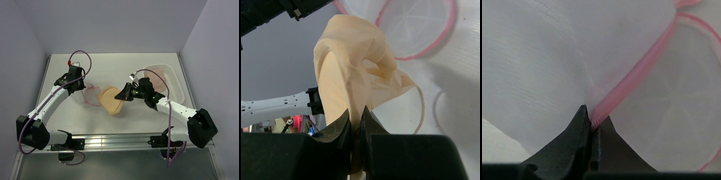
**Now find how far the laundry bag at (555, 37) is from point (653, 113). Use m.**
around 0.121 m

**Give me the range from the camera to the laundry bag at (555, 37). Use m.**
around 0.267 m

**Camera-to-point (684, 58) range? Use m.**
around 0.289 m

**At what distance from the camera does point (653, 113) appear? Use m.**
around 0.296 m

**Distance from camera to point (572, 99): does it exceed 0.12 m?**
yes

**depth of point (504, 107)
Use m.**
around 0.281 m

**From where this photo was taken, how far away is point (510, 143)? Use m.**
around 0.301 m

